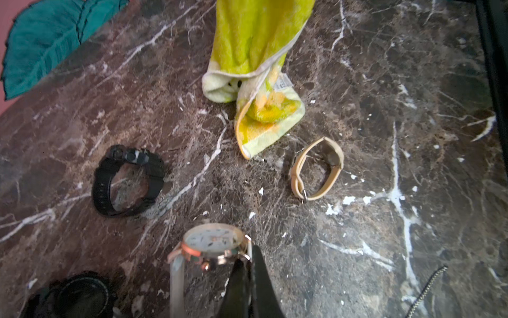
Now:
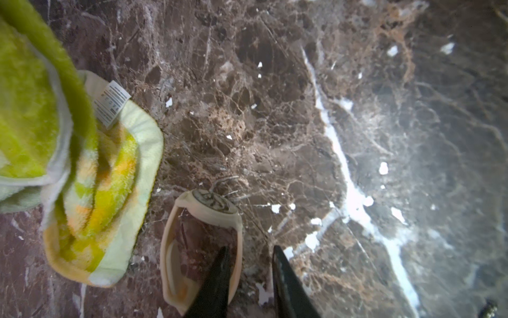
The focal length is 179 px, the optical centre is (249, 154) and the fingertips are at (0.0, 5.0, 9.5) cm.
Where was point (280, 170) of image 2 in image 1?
[362, 162]
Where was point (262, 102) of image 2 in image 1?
[365, 130]
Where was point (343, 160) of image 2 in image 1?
[396, 175]
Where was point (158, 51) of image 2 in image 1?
[317, 77]
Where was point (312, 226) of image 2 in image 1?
[370, 194]
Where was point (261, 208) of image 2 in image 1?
[345, 172]
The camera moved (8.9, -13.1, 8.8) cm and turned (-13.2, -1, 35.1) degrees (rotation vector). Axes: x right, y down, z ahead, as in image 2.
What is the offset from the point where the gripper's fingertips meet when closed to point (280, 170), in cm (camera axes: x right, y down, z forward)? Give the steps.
In image 1: (362, 162)
Lens distortion: small
Corrected for the turn = (362, 162) rotated by (13.2, 1, -35.1) degrees = (343, 50)
Parallax in y = 50 − 170 = -120 px
Pixels from centre = 50 − 154 = -104 px
Depth = (focal length × move down − pixels from centre × move ahead) / parallax = (179 × (-13.1) − (-104) × 8.8) / (-120) = (-2344.9 − (-915.2)) / (-120) = -1429.7 / (-120) = 11.9 cm
Right of the camera = (x − centre x) × depth / focal length = (280 − 249) × 11.9 / 179 = 2.1 cm
Down from the camera = (y − centre y) × depth / focal length = (170 − 154) × 11.9 / 179 = 1.1 cm
From the fingertips = (right, down, depth) − fingertips = (2.1, 1.1, 11.9) − (0.0, 5.0, 9.5) = (2.1, -3.9, 2.4) cm
Between the fingers? no
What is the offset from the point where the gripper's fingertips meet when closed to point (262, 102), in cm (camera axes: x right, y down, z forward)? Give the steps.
In image 1: (365, 130)
Lens distortion: small
Corrected for the turn = (365, 130) rotated by (13.2, 1, -35.1) degrees = (330, 15)
Parallax in y = 15 − 102 = -87 px
Pixels from centre = 15 − 154 = -139 px
Depth = (focal length × move down − pixels from centre × move ahead) / parallax = (179 × (-13.1) − (-139) × 8.8) / (-87) = (-2344.9 − (-1223.2)) / (-87) = -1121.7 / (-87) = 12.9 cm
Right of the camera ≈ 0.9 cm
Down from the camera ≈ -3.5 cm
From the fingertips = (right, down, depth) − fingertips = (0.9, -3.5, 12.9) − (0.0, 5.0, 9.5) = (0.9, -8.5, 3.4) cm
Between the fingers? no
